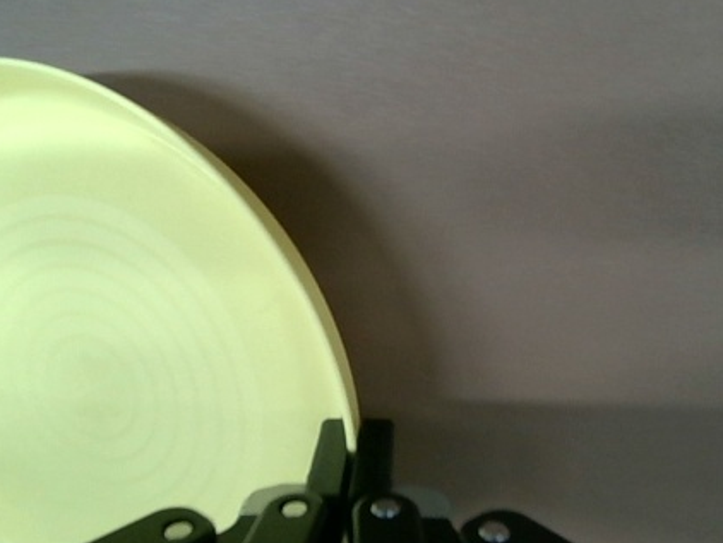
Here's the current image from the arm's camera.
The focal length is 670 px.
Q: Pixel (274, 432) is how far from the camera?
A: ~0.181m.
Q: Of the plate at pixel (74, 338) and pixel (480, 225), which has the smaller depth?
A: Pixel (480, 225).
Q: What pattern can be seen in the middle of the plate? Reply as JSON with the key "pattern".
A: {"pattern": "concentric rings"}
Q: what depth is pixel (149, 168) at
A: ~0.169m.
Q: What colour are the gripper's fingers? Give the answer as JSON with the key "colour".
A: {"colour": "black"}
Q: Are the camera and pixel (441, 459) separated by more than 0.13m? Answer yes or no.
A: Yes.
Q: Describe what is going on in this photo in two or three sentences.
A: A black two-fingered gripper at the bottom of the view has its fingertips at the rim of a round plate. The plate is partly cut off by the left side of the photo. The plain surface behind it is otherwise empty, apart from shadows.
